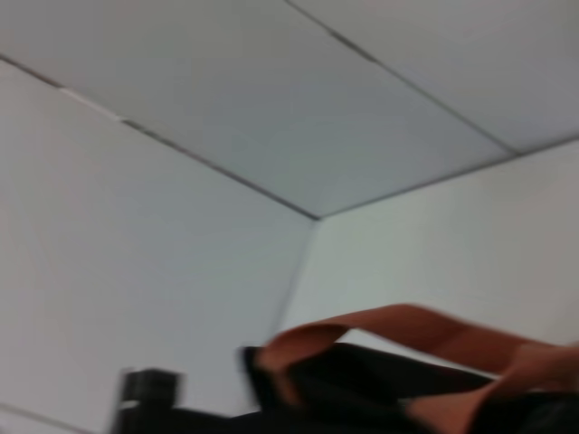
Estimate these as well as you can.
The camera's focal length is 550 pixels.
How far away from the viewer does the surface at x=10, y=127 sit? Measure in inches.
Around 28.3 inches.
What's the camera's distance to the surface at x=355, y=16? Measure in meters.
0.417 meters.
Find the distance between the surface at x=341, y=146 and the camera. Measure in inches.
The depth is 25.4 inches.
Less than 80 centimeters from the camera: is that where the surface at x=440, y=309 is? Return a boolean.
true
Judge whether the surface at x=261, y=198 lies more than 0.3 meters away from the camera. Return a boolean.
true
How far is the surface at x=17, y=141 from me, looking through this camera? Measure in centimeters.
About 72.1 centimeters from the camera.
